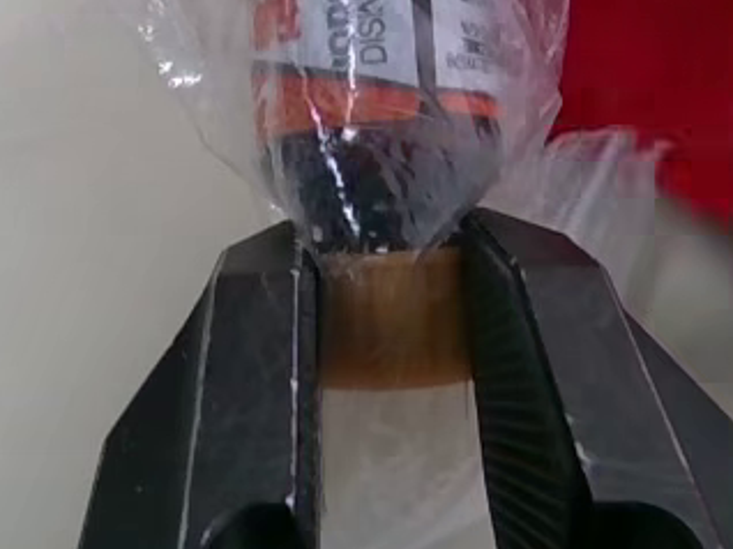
What is the distance between the camera and the little wrapped bottle seen at (376, 26)? Round it.
9 cm

Estimate the distance that separates the point at (678, 144) and the little wrapped bottle seen at (376, 26). Round it.
5 cm

Give me the range from the camera to the point at (42, 171). Round it.
12 cm

Need depth of the point at (494, 321) from the camera. Round it.
8 cm

the point at (678, 144) vs the point at (611, 294), which is further away
The point at (678, 144)

Which of the point at (692, 171) and the point at (413, 185) is at the front, depth-wise?
The point at (413, 185)

If I'm looking through this camera, how far away is the point at (250, 287)? Round it.
8 cm

Give the 3D distance separating the point at (250, 287) and the point at (413, 185). Round it.
2 cm

